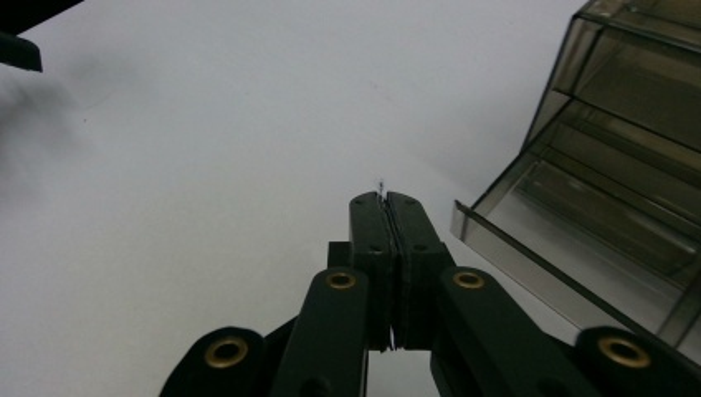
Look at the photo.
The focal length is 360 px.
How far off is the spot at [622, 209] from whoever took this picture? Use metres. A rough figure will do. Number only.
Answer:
0.19
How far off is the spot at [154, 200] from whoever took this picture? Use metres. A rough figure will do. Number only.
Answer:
0.24
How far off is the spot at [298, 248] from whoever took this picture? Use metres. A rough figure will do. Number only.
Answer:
0.20
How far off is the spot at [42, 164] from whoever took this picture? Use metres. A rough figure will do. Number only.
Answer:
0.28
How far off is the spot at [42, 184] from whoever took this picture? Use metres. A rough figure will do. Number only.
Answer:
0.27
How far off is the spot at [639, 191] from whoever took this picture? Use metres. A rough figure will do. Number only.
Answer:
0.19
